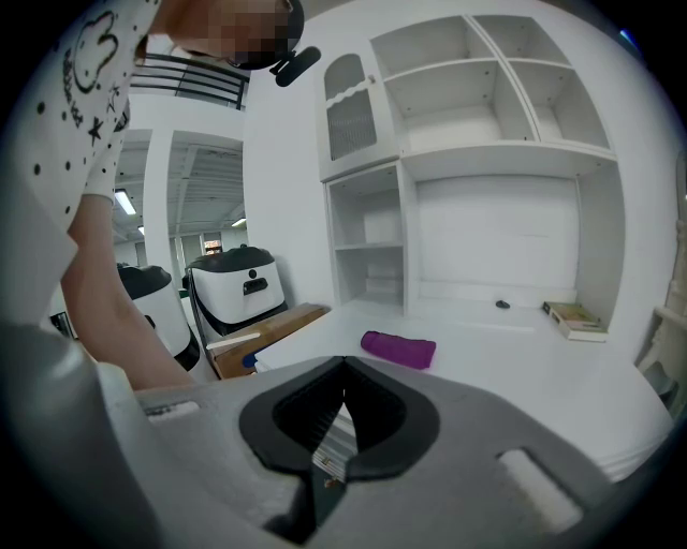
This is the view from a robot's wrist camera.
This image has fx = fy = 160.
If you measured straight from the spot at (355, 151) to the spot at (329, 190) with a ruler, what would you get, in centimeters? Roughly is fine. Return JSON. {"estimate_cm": 17}
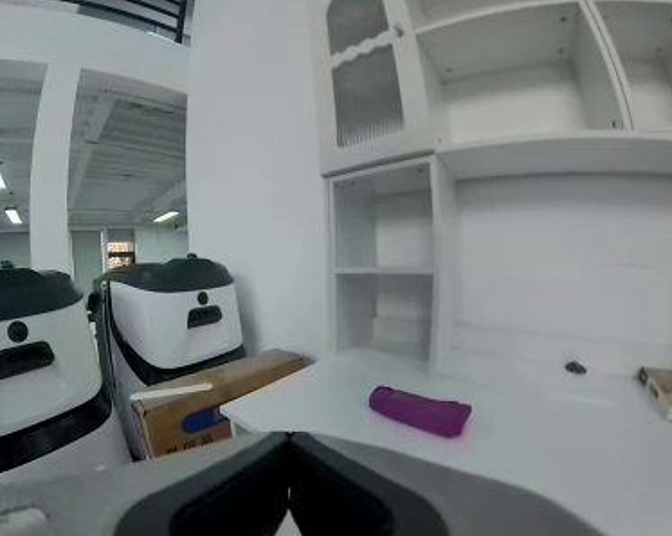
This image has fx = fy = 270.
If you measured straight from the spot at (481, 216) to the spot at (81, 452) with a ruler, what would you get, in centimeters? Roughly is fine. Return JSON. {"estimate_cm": 133}
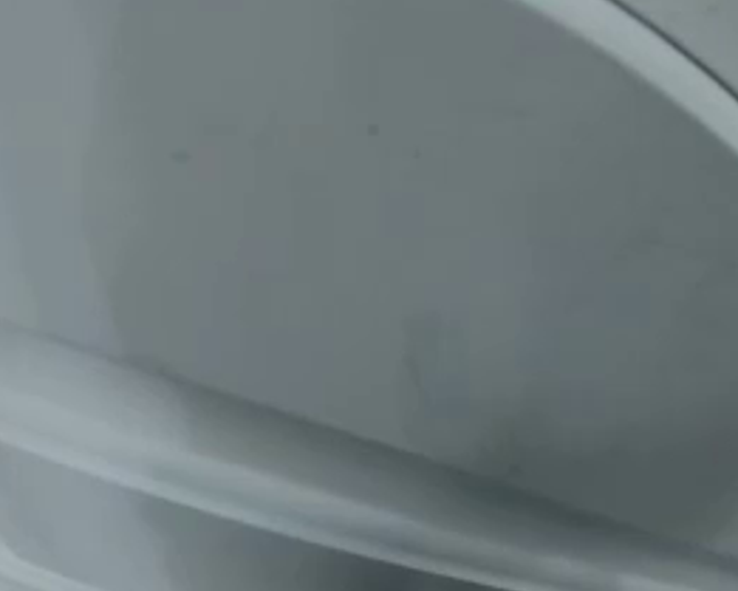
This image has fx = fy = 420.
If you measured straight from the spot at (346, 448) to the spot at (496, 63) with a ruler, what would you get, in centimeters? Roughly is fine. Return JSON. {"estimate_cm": 5}
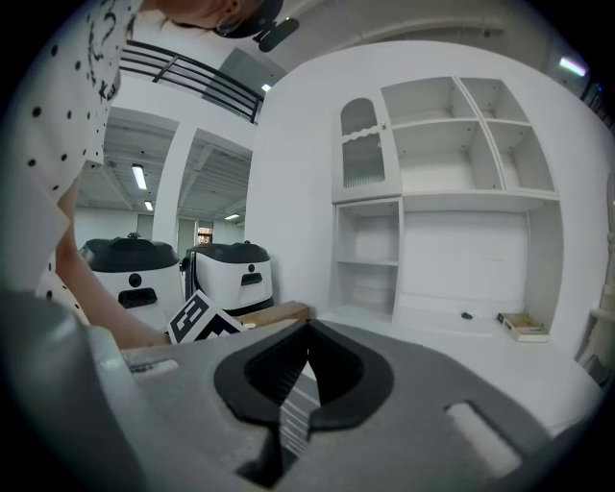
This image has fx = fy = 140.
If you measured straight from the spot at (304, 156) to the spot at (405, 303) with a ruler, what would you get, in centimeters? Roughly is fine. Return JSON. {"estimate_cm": 124}
